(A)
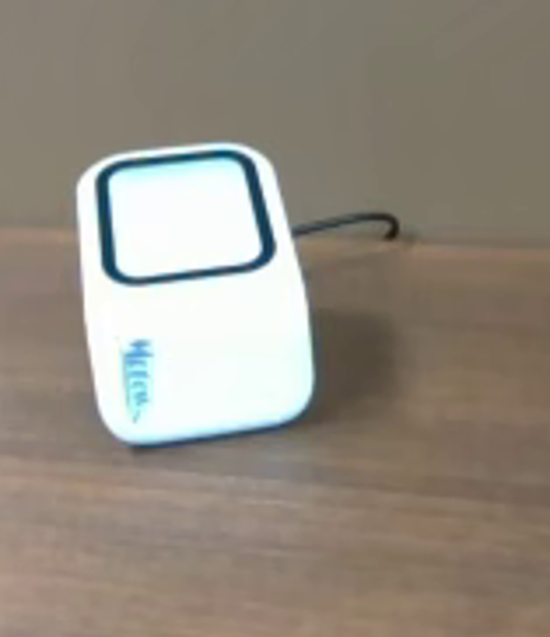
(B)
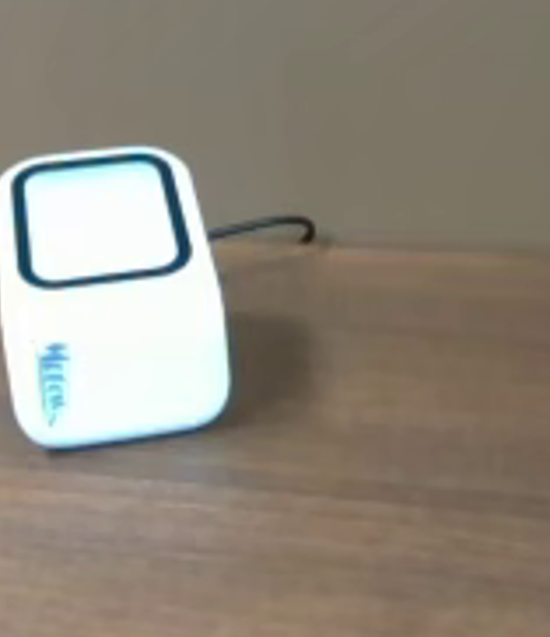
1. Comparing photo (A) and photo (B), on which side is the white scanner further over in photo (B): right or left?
left
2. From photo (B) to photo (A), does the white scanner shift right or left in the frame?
right
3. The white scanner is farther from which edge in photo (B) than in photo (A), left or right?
right
